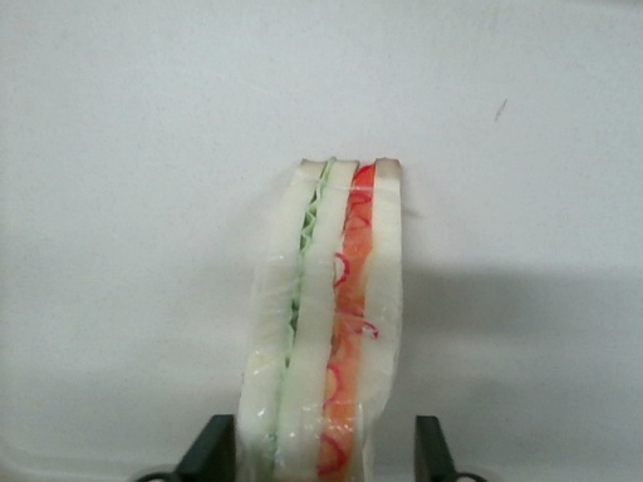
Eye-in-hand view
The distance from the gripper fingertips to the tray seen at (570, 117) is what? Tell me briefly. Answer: Roughly 6.8 inches.
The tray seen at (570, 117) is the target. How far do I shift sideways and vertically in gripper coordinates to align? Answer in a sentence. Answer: Go 4.1 inches to the right and 4.5 inches up.
